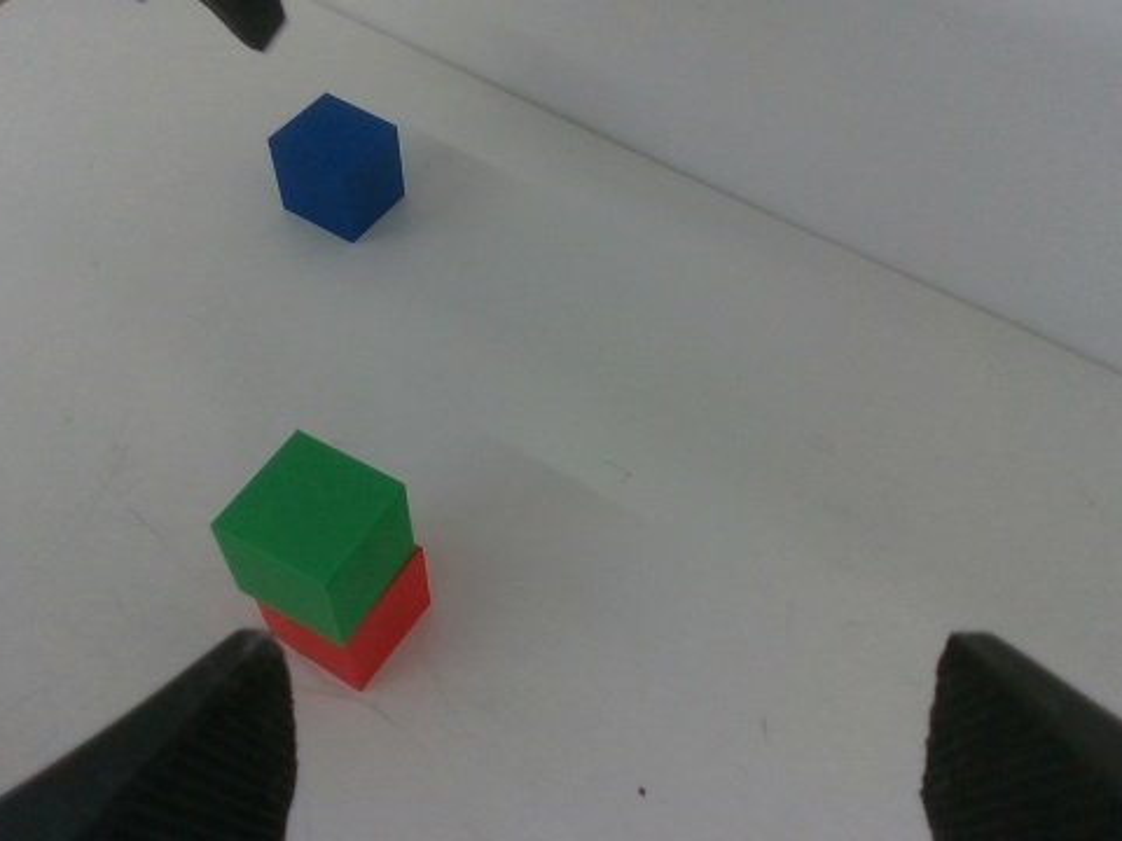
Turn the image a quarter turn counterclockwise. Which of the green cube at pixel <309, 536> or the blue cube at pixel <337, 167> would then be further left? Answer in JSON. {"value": "the blue cube"}
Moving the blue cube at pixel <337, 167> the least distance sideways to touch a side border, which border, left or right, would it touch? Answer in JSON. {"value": "left"}
